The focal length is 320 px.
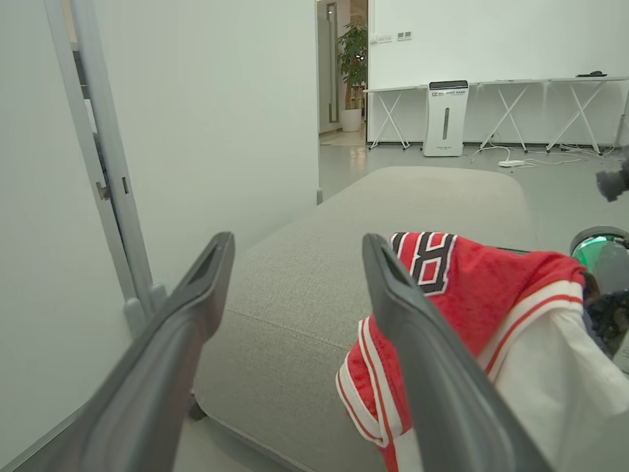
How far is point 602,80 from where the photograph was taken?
2.379 meters

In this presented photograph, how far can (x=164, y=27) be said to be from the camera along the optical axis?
0.628 m

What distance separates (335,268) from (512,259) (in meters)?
0.335

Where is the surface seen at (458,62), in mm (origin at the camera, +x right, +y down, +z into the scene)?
(1328, -1595, 2980)

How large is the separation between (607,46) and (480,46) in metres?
0.886

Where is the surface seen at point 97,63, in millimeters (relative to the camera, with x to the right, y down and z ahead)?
(-382, -305, 520)

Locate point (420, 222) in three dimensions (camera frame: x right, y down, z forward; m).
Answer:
(0.213, -0.027, 0.664)

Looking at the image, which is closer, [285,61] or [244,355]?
[244,355]

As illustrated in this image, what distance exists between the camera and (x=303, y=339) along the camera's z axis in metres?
0.423

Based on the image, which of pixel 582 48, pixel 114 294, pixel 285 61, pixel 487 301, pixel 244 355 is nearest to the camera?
pixel 487 301

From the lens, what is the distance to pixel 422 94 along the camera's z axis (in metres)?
3.371

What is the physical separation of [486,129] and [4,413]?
138.96 inches

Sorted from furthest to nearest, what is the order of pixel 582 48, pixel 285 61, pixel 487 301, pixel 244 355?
pixel 582 48 > pixel 285 61 > pixel 244 355 > pixel 487 301

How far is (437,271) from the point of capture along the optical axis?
211mm

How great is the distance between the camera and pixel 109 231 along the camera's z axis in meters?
0.597

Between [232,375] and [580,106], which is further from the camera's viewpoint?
[580,106]

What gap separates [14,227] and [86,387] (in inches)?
13.47

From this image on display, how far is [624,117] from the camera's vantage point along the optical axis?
2.342m

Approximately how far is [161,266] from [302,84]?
2.796 ft

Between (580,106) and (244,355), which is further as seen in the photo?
(580,106)

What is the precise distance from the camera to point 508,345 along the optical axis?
185 millimetres

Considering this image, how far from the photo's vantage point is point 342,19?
4083 millimetres

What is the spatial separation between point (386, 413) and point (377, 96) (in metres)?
3.899
